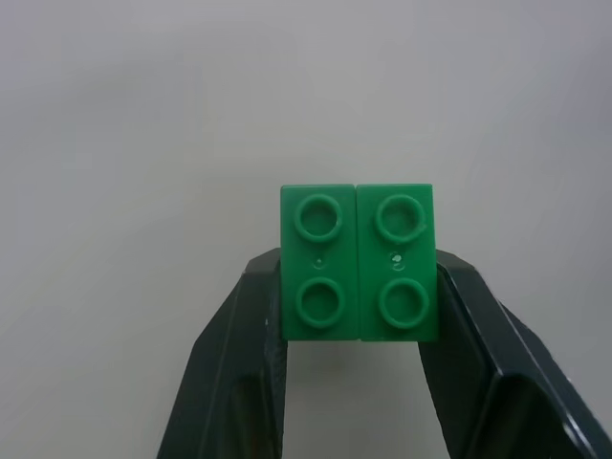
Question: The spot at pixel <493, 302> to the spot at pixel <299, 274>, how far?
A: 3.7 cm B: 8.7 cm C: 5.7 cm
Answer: A

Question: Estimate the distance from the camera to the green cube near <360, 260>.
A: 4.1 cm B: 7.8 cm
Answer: B

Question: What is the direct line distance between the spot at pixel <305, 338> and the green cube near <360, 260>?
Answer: 2.0 cm.

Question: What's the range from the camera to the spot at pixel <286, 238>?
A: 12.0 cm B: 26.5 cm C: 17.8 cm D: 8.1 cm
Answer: D

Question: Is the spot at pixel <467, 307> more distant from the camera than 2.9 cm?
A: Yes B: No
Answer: A

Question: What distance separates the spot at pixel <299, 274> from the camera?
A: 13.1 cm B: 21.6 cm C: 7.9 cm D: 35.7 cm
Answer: C

